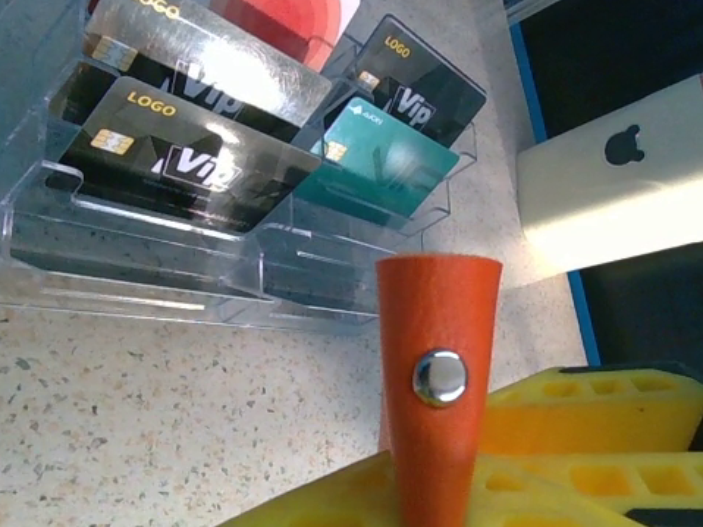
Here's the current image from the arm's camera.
Question: Longest side of the black Vip card at 151,151 — how long?
1) 3.7 cm
2) 8.1 cm
3) 1.7 cm
Answer: 2

